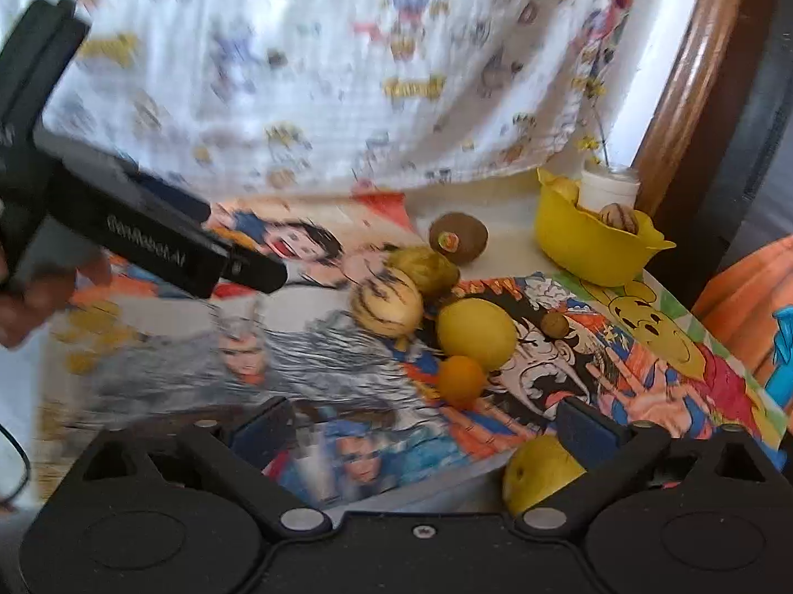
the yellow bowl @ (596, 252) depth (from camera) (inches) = 19.1
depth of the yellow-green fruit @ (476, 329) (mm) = 296
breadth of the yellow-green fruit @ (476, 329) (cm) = 4.4
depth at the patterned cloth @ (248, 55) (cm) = 28.2
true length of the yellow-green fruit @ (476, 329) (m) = 0.062
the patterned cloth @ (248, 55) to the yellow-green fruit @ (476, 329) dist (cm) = 29.4
